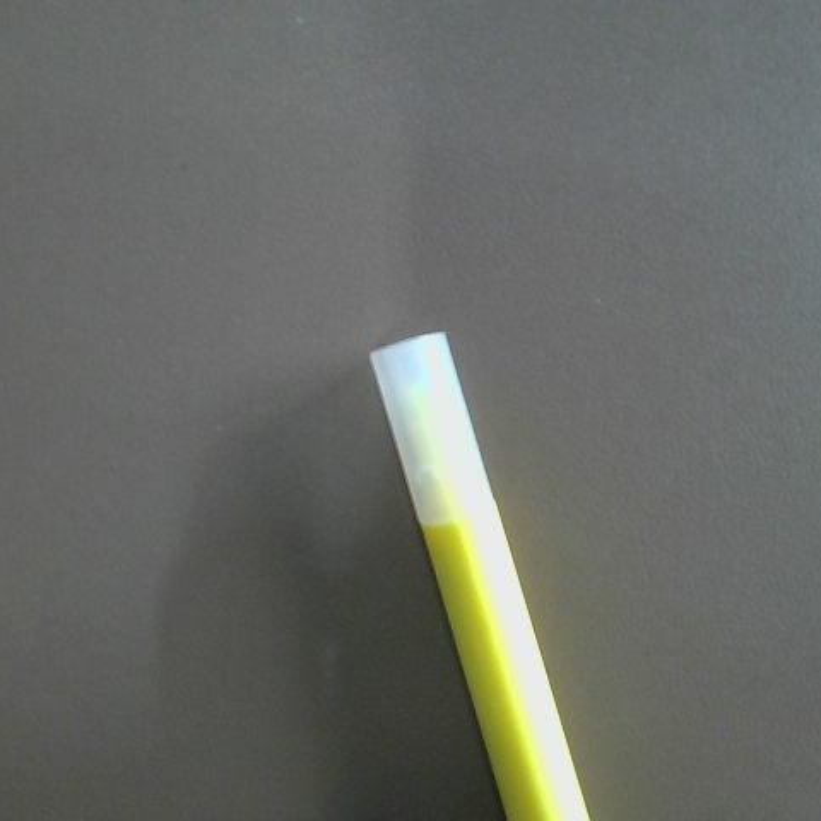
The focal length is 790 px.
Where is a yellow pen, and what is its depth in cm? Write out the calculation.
Position in the image: (414, 368)
Opposite edges: (442, 595), (516, 573)
Size in pixels = sqrt((516 - 442)^2 + (595 - 573)^2) = 77 px
Physical size ≈ 1.5 cm
Distance from the camera = focal length * physical size / size in pixels = 790 * 1.5 / 77 = 15.4 cm
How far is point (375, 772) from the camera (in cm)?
16.4
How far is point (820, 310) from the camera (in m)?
0.163
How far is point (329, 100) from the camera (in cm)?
16.1
